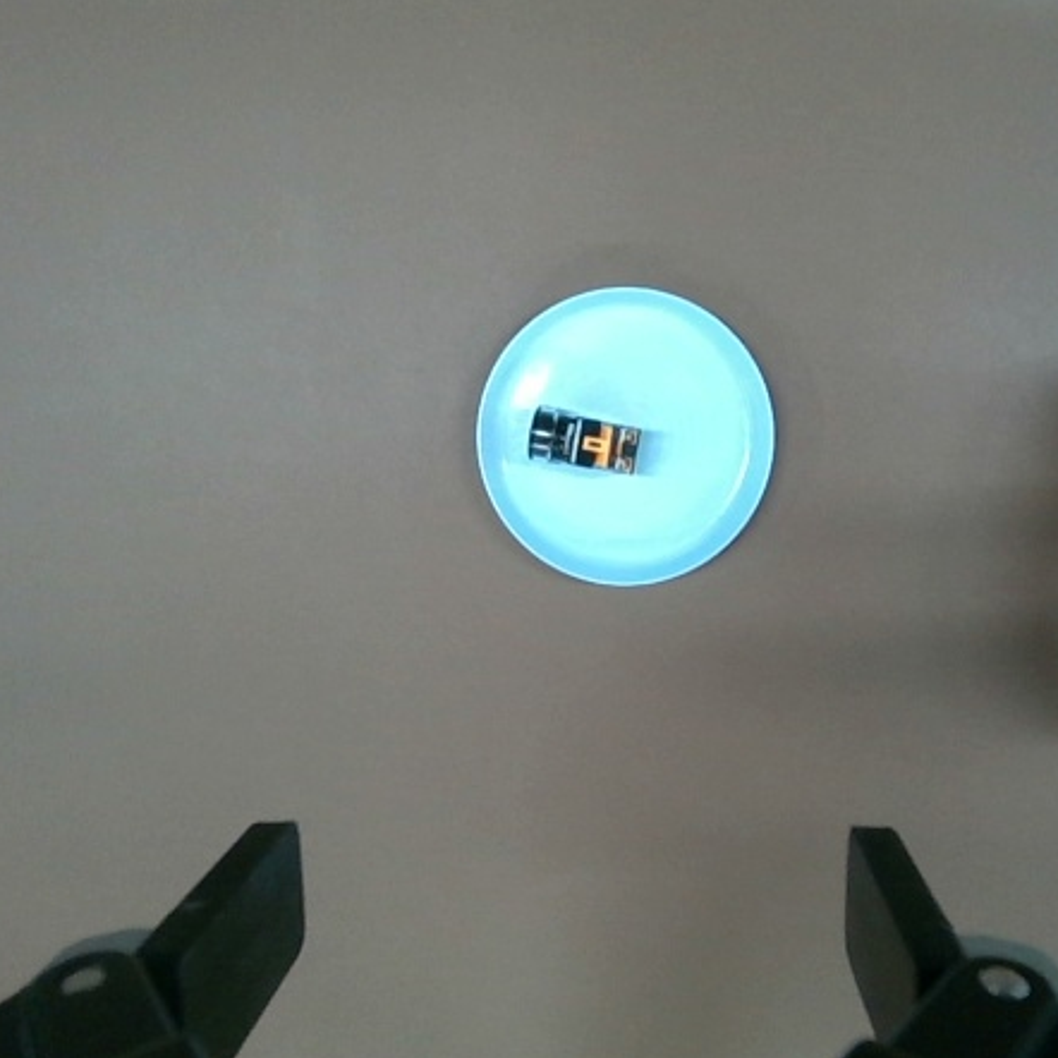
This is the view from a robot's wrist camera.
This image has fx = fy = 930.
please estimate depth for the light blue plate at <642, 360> Somewhere near 58.9 centimeters.
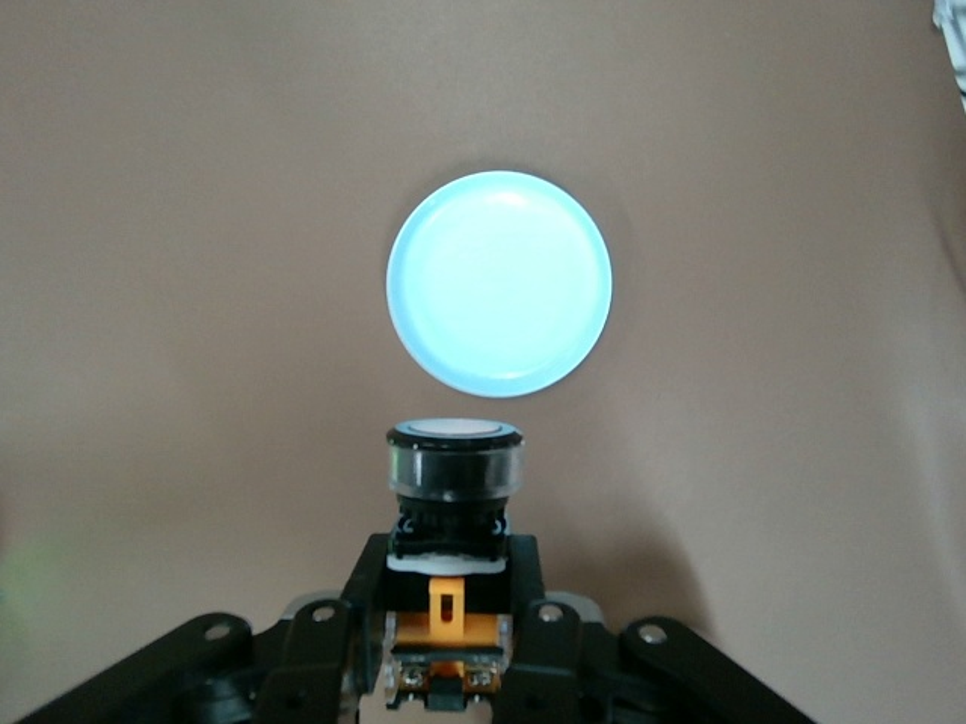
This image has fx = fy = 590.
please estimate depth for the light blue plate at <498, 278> Somewhere near 49.7 centimeters.
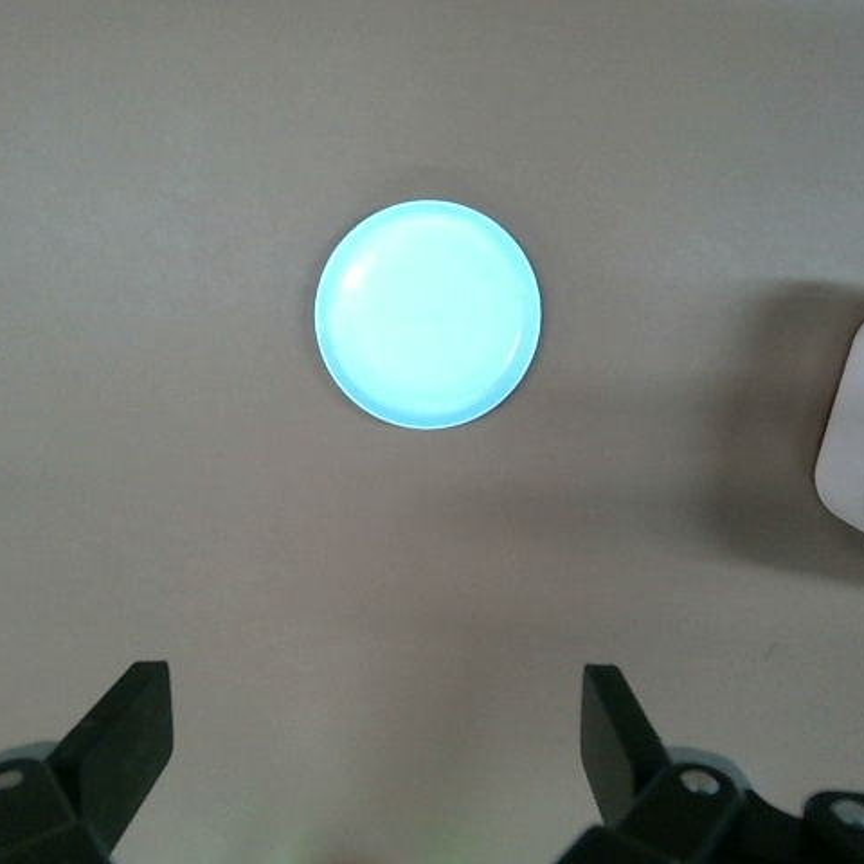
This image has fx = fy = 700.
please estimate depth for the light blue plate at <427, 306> Somewhere near 58.6 centimeters.
